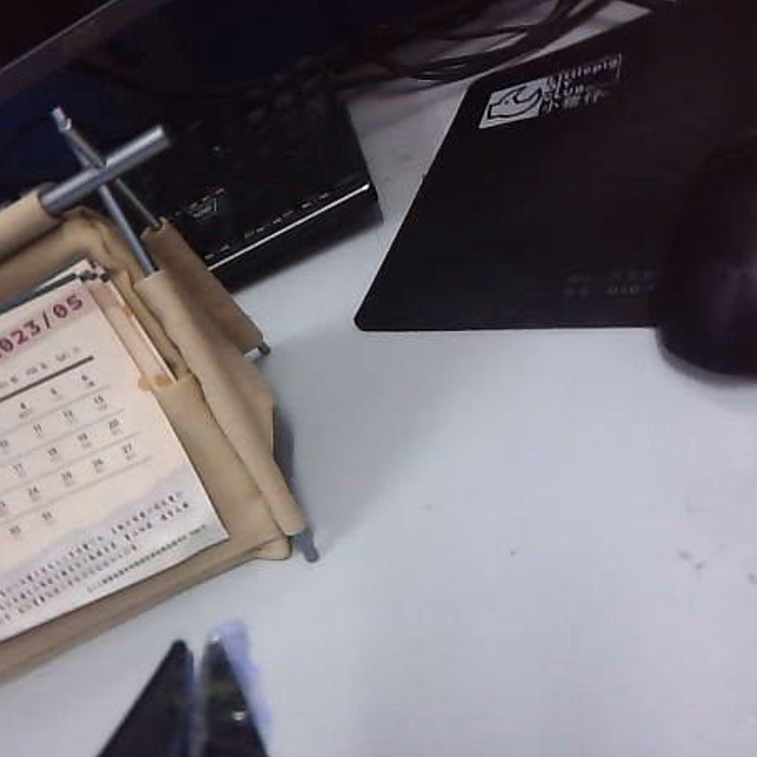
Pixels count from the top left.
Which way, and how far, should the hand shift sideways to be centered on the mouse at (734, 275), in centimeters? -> right 15.4 cm
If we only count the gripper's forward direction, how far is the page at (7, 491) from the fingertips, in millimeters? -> around 146 mm
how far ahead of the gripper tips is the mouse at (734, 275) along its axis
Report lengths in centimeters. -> around 16.1 cm
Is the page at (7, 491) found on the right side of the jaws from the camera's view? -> no
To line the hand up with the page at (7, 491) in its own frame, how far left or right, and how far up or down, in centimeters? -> left 8.9 cm and down 10.5 cm
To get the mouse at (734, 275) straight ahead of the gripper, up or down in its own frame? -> down
